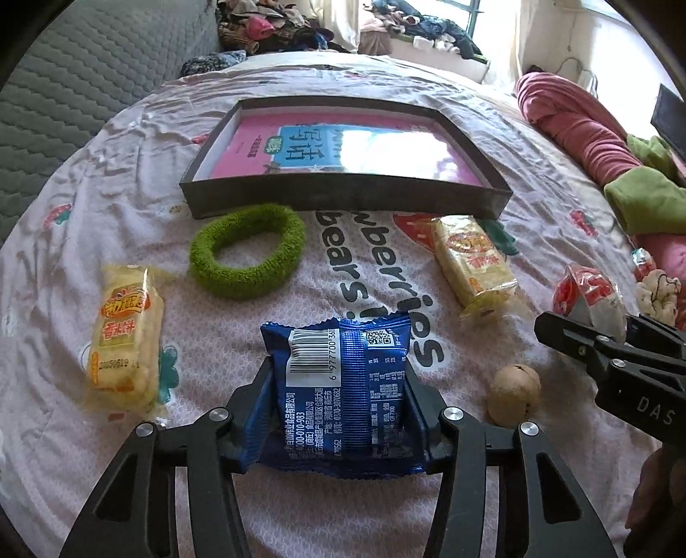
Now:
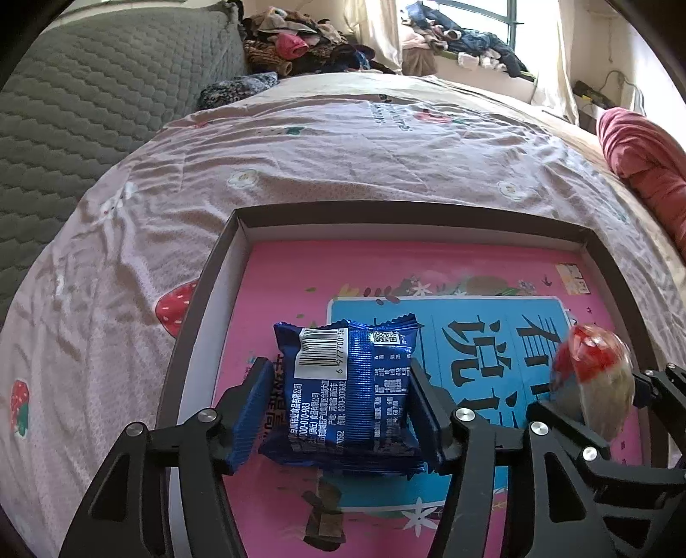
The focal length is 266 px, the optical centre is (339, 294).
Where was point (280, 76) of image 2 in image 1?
[247, 54]
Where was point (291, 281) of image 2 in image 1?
[264, 123]
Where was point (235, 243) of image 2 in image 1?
[238, 111]
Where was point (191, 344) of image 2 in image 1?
[221, 129]
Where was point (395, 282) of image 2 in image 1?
[311, 121]
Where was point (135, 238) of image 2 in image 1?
[167, 126]
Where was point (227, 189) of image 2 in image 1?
[227, 104]
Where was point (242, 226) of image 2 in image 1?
[241, 107]
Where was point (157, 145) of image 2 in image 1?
[160, 95]
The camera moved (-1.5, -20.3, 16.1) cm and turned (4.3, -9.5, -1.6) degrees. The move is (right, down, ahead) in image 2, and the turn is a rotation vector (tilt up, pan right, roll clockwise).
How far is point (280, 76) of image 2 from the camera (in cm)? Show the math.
Match in image 1: (247, 54)
Lens distortion: too large to triangulate
Estimated depth ≈ 100.8 cm
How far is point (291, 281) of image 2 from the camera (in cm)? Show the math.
Match in image 1: (264, 123)
Lens distortion: too large to triangulate
Estimated depth ≈ 16.4 cm
